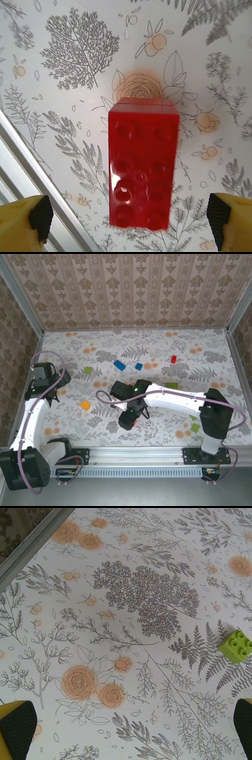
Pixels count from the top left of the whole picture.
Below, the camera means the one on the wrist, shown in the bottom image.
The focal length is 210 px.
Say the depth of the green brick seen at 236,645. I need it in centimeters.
25.3 cm.

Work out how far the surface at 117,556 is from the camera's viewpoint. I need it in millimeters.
302 mm.

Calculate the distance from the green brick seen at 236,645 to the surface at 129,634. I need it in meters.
0.136 m.

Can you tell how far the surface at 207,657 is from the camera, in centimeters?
26.9 cm.

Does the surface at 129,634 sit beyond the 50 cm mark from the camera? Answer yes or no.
No.

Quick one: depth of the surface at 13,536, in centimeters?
32.6 cm.

